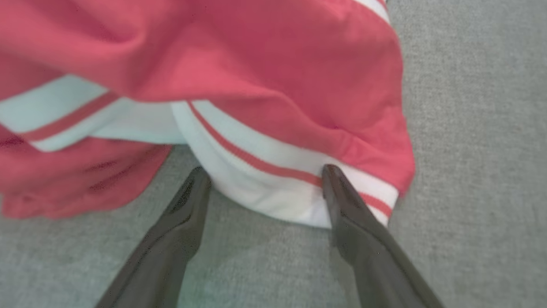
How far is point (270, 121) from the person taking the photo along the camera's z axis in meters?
0.084

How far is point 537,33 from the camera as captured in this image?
15.1 cm

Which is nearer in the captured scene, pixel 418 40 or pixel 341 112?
pixel 341 112

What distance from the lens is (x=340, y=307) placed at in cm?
9.5

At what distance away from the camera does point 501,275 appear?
0.326ft

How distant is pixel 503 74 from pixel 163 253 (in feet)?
0.548

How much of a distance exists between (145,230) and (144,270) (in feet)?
0.150

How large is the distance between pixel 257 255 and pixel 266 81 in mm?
60

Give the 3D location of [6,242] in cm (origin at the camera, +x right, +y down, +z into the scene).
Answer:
(-10.5, 3.5, 10.4)

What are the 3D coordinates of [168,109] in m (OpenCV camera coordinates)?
(-0.034, -0.015, 0.092)

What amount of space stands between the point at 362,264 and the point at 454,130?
82 millimetres

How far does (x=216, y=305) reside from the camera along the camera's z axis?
9.5 cm

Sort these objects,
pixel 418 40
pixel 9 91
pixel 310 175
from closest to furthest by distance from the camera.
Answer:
1. pixel 9 91
2. pixel 310 175
3. pixel 418 40

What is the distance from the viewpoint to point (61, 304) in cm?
9.6

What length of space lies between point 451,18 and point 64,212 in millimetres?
209

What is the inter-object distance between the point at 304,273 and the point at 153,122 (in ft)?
0.240

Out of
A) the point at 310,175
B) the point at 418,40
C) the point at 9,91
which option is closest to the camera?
the point at 9,91

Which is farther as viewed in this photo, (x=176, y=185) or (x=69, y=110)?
(x=176, y=185)

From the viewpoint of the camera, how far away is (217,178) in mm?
102

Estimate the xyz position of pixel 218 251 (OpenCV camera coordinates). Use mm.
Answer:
(-20, 35, 102)

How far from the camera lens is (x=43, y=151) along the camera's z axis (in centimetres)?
8.4

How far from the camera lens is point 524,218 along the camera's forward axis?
107 millimetres

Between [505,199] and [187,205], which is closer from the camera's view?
[187,205]
